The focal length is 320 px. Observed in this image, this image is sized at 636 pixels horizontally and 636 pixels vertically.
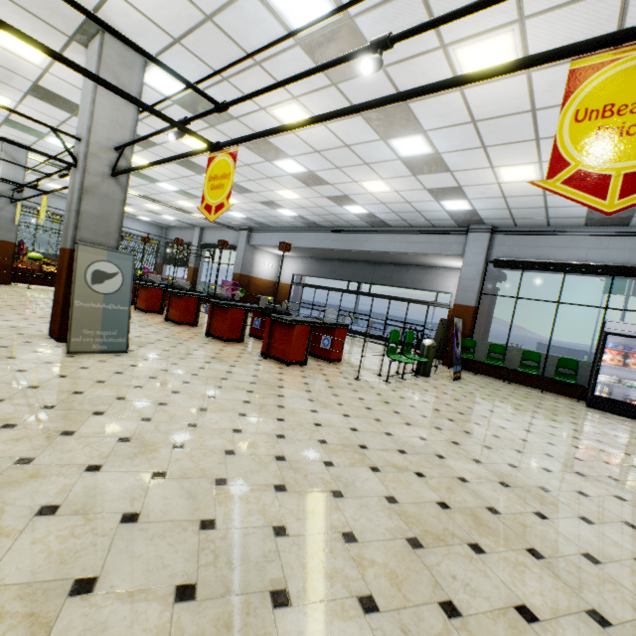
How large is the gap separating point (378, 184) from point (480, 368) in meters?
6.92

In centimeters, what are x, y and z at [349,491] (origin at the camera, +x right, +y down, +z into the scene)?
(25, 138, 253)

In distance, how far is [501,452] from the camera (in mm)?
3953

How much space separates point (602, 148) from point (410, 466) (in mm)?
2830

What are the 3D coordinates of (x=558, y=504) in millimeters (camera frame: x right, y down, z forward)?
(2219, 1715, 2928)

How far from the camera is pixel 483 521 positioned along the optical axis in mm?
2455

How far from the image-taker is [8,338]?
4980mm

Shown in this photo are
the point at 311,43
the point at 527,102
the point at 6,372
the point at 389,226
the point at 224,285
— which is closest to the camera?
the point at 6,372

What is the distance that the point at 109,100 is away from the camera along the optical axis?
5199 millimetres

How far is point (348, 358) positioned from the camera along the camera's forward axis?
29.8 ft

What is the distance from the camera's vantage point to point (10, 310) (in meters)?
7.14

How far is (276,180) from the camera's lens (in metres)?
10.2

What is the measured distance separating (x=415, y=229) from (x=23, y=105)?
12372 millimetres

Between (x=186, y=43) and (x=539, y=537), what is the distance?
7.42m

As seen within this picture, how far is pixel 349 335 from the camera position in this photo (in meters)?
16.3

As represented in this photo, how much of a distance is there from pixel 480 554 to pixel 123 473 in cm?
248

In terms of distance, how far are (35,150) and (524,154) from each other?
335 inches

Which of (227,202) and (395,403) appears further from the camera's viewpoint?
(395,403)

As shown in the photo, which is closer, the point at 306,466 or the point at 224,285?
the point at 306,466

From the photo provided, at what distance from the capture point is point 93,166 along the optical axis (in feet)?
17.0

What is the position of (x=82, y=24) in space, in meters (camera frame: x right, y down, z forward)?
(-3.65, -4.56, 4.93)

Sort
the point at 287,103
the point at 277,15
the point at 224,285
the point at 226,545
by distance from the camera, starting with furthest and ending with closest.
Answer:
the point at 224,285
the point at 287,103
the point at 277,15
the point at 226,545

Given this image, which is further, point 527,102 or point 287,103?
point 287,103
